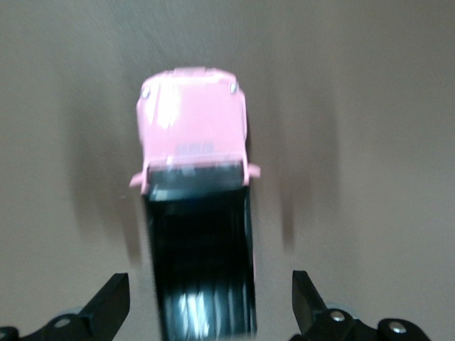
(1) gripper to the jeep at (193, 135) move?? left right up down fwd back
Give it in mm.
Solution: left: 7 millimeters, up: 83 millimeters, back: 24 millimeters
